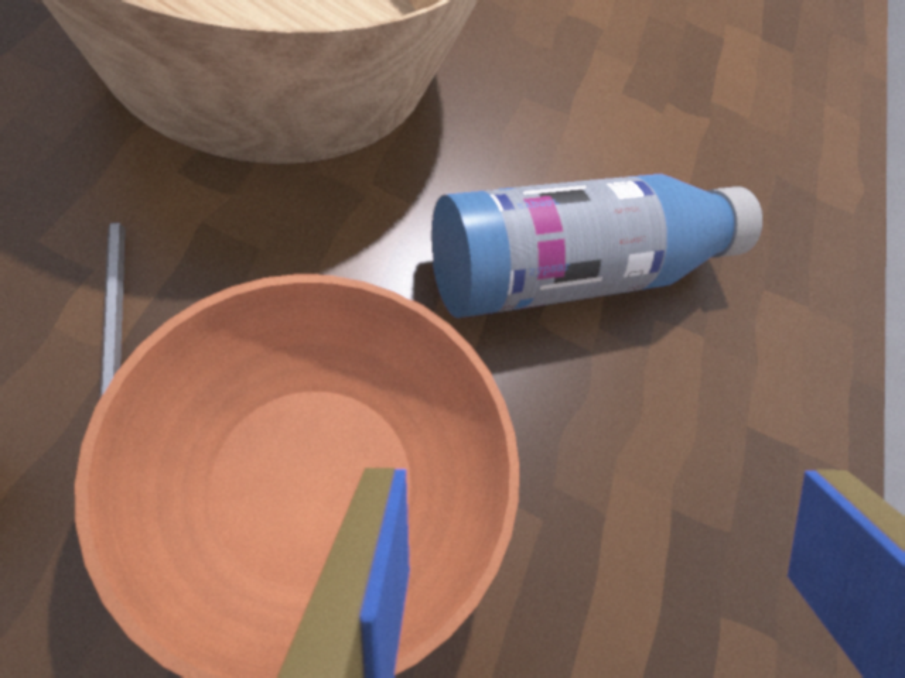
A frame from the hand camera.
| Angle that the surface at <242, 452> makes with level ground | 0° |
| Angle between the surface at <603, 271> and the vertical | 25° |
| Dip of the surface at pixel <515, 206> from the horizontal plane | 9° |
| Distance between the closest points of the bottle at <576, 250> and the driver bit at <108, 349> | 4.6 inches |
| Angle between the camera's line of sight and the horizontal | 61° |
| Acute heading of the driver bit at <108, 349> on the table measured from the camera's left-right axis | 79° |
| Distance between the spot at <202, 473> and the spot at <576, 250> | 5.9 inches |
